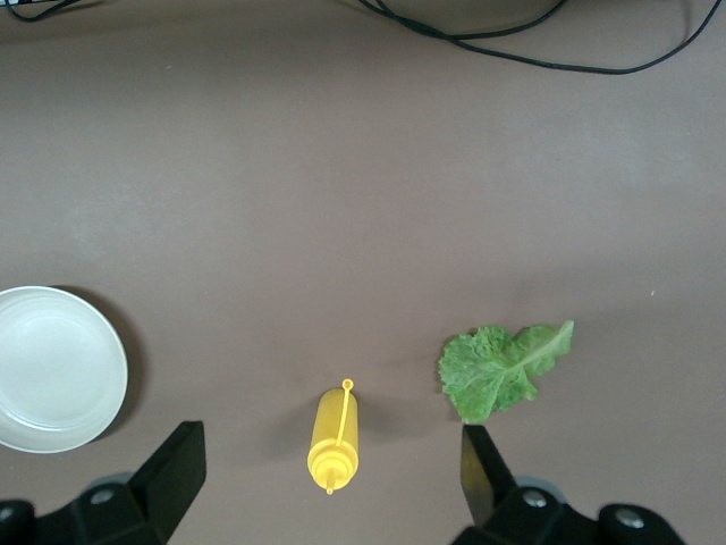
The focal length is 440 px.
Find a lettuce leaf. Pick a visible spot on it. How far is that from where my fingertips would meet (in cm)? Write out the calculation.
Where the fingertips would meet: at (337, 434), depth ≈ 16.4 cm
Lettuce leaf: at (499, 369), depth ≈ 53.1 cm
Forward = object depth - fingertip depth = 53.1 - 16.4 = 36.7 cm
Right of the fingertips ≈ 17.3 cm
Down from the fingertips ≈ 5.5 cm
Total distance = sqrt(forward^2 + right^2 + down^2) = sqrt(36.7^2 + 17.3^2 + 5.5^2) = 40.9 cm
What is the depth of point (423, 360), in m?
0.55
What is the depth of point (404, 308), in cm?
54.1
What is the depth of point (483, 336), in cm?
53.8
